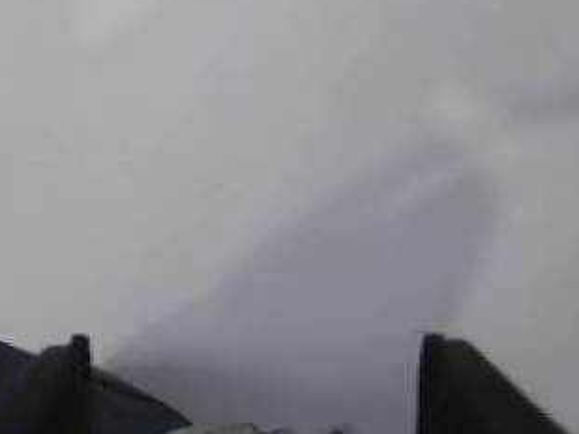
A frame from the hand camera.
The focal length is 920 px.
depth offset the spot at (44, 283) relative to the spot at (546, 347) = 68mm
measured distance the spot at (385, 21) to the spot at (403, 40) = 11mm
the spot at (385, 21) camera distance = 334mm
